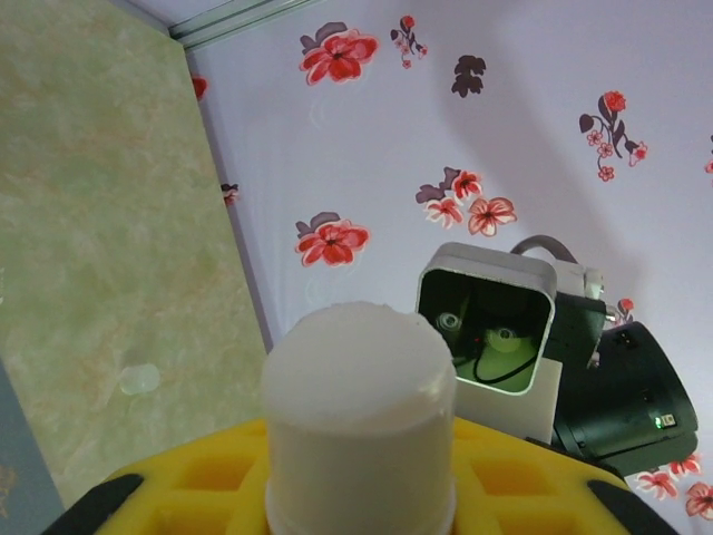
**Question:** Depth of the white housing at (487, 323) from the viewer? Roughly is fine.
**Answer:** 6 in.

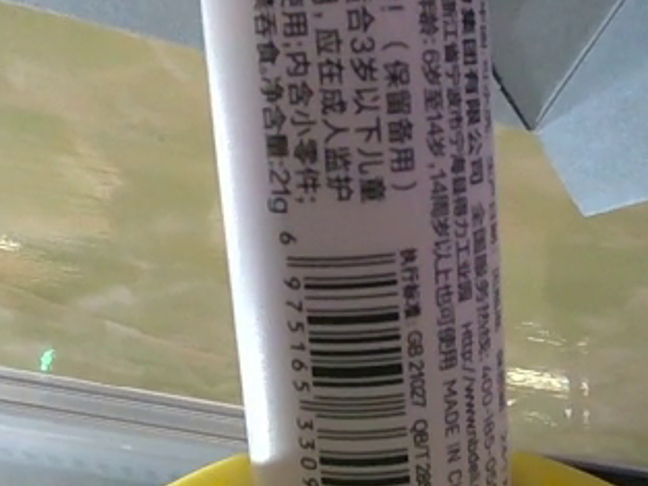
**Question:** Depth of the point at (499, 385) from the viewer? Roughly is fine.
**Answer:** 3 in.

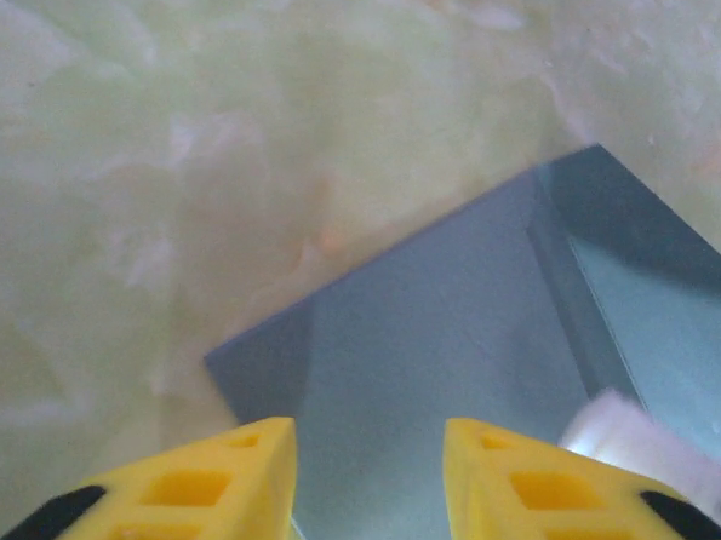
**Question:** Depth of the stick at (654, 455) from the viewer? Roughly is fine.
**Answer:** 4 in.

